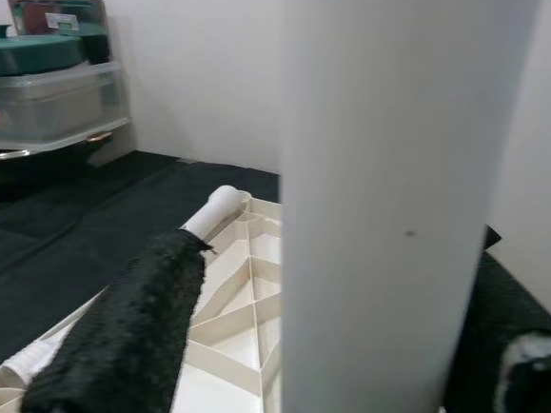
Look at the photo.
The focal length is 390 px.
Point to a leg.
x=390, y=199
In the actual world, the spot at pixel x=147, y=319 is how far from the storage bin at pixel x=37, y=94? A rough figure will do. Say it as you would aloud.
Seventy-seven centimetres.
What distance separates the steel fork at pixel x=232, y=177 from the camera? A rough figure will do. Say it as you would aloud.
Not found.
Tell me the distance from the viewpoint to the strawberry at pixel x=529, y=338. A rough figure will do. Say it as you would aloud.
Can't see any strawberry.
